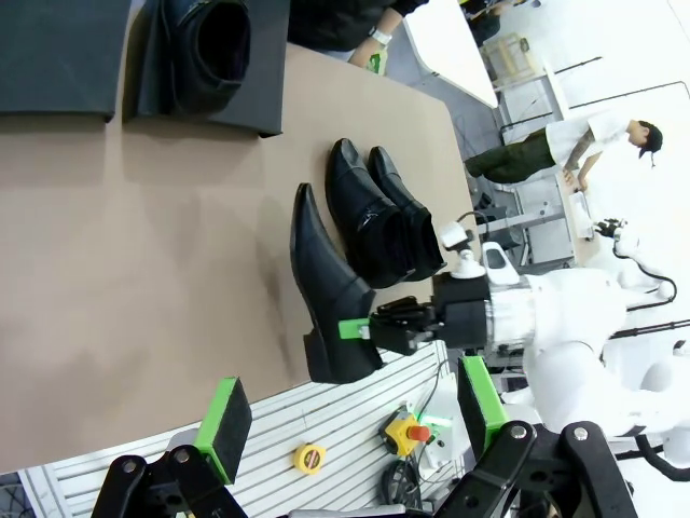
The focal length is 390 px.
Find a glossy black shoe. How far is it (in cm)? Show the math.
Position in the image: (423, 240)
Opposite edges: (385, 150), (428, 276)
Size in pixels = √((428 − 385)² + (276 − 150)²) = 133 px
True size ≈ 25.9 cm
Depth = focal length × true size ÷ size in pixels = 390 × 25.9 ÷ 133 = 75.9 cm
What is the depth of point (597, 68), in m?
3.020
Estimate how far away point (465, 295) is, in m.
0.433
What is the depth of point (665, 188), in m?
2.620
